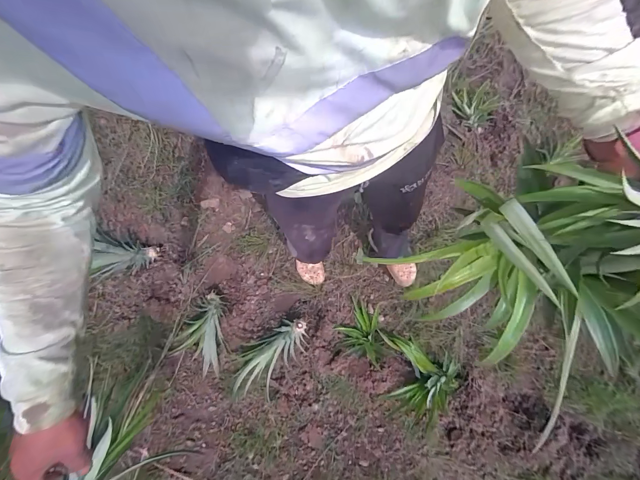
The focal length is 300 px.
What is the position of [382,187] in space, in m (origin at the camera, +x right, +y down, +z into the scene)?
(0.142, -0.121, 0.686)

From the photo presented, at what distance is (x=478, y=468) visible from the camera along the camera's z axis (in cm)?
136.4

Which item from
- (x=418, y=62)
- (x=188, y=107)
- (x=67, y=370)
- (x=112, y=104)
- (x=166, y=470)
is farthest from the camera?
(x=166, y=470)

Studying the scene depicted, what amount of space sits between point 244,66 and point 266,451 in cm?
148.8

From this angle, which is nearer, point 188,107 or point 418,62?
point 188,107

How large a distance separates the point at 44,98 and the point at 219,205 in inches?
45.45

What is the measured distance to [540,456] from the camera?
1391mm

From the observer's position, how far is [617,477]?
1.39 meters

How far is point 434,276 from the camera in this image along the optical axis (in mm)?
1336

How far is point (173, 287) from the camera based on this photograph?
1.31 m

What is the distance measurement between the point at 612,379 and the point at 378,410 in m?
1.09

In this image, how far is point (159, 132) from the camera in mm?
1284

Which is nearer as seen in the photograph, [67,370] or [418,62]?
[418,62]

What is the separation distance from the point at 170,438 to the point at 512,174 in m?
1.86

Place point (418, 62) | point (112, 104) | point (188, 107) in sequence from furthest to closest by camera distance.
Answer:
point (418, 62), point (188, 107), point (112, 104)

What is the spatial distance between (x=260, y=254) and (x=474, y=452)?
1297mm

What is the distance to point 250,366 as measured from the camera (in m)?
1.16

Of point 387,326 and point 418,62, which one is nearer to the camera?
point 418,62

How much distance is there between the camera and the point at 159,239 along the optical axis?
4.411 ft

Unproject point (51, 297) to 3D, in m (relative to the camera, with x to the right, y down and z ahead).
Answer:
(-0.295, 0.064, 0.329)

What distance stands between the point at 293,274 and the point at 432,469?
1082 millimetres

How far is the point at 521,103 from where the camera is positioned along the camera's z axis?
1.37 m

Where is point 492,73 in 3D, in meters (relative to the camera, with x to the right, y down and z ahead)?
(0.756, -0.731, 1.321)
